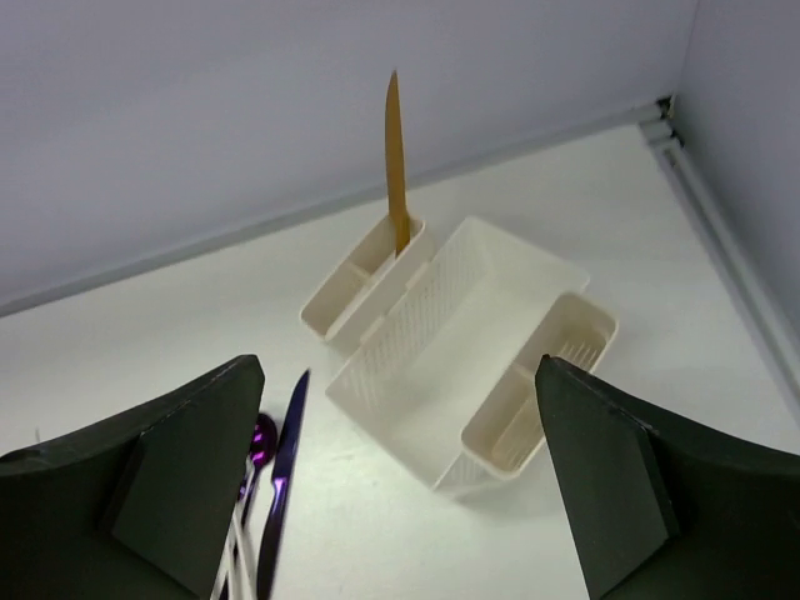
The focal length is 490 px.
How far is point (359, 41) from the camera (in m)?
0.465
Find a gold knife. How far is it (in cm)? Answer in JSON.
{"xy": [395, 163], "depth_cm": 37.7}
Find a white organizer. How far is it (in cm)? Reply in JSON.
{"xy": [434, 384], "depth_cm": 47.2}
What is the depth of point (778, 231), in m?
0.430
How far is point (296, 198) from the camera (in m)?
0.636
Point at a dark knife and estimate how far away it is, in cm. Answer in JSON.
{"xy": [290, 434], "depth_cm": 49.5}
